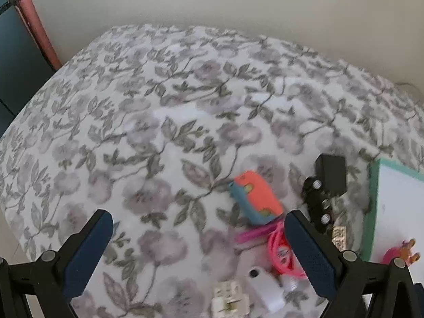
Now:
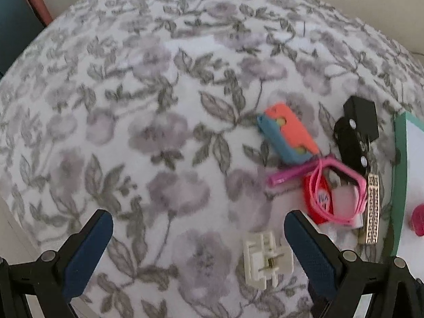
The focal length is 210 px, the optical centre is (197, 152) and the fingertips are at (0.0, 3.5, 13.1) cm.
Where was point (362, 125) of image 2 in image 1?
[330, 182]
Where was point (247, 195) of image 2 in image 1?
[218, 250]
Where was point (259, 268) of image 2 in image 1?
[219, 310]
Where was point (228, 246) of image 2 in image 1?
[202, 290]
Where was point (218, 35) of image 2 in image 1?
[201, 102]
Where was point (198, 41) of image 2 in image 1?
[183, 109]
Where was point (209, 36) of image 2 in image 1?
[192, 103]
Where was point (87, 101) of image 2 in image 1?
[88, 162]
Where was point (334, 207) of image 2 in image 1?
[294, 261]
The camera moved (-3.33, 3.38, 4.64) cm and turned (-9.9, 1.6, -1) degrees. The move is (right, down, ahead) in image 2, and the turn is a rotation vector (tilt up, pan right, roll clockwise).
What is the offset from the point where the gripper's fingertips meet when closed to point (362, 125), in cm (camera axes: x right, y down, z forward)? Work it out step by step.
Same point in image 1: (330, 182)
Lens distortion: too large to triangulate
Estimated depth ≈ 18.9 cm
Right of the camera ≈ 19.6 cm
Down from the camera ≈ -3.2 cm
Offset = (right, down, depth) − fingertips = (19.6, -3.2, 18.9) − (0.0, 3.5, 13.1) = (19.6, -6.7, 5.8) cm
Would closing now pinch that exact spot? no
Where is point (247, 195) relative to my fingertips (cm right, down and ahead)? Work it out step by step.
Same point in image 1: (218, 250)
Lens distortion: small
Corrected for the turn = (218, 250) rotated by (9.9, -1.6, 1) degrees = (210, 209)
Disparity in x = 210 − 247 = -37 px
Pixels from centre = 210 − 197 = 13 px
Depth = (focal length × move right − pixels from centre × move ahead) ÷ disparity = (210 × (-3.33) − 13 × 4.64) ÷ (-37) = (-699.3 − 60.32) ÷ (-37) = -759.62 ÷ (-37) = 20.5 cm
Right of the camera ≈ 5.1 cm
Down from the camera ≈ 4.3 cm
Offset = (right, down, depth) − fingertips = (5.1, 4.3, 20.5) − (0.0, 3.5, 13.1) = (5.1, 0.8, 7.4) cm
Would closing now pinch that exact spot? no
